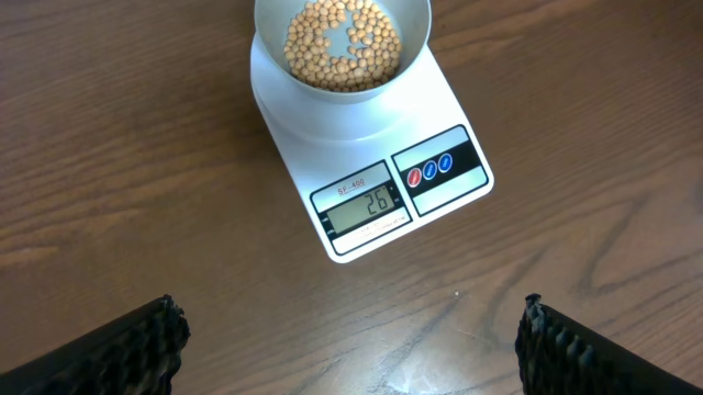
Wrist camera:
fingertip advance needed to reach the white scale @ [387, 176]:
19.8 centimetres
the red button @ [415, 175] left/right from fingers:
Right by 5.0 centimetres
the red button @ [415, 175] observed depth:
29.3 centimetres
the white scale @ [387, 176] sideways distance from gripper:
Right by 2.7 centimetres
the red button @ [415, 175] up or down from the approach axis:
Down
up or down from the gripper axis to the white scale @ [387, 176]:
Down
